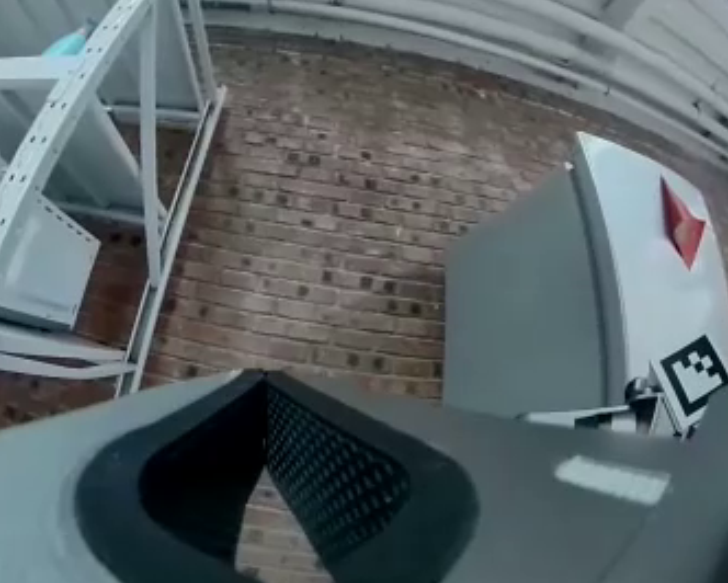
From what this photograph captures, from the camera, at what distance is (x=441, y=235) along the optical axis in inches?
46.11

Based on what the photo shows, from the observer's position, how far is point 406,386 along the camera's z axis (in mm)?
1023

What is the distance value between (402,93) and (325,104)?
1.183 ft

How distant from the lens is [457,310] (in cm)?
94.8

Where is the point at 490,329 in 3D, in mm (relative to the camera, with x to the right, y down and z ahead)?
(295, 94, 816)

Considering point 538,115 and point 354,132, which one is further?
point 538,115

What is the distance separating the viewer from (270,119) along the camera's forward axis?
1.083 metres

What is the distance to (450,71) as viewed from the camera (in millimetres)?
1414

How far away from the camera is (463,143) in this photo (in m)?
1.309

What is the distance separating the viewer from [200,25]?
62.8 centimetres

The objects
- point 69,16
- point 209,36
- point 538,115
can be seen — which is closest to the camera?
point 69,16

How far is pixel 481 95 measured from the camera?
1423 millimetres

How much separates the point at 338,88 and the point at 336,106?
4.12 inches

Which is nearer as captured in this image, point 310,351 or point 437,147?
point 310,351

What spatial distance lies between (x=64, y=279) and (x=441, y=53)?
1.786 meters

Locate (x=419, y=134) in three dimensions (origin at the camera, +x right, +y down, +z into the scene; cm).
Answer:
(24.8, -60.5, 125.6)

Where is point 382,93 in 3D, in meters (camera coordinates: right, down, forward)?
(0.119, -0.815, 1.259)

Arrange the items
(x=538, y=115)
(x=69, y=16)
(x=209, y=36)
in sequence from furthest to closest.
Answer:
(x=538, y=115) > (x=209, y=36) > (x=69, y=16)

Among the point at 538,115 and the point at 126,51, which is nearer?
the point at 126,51

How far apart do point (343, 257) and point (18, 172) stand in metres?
0.884

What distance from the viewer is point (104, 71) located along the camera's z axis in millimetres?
309

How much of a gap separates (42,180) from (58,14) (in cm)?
77.3

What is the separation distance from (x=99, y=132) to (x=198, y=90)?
531mm
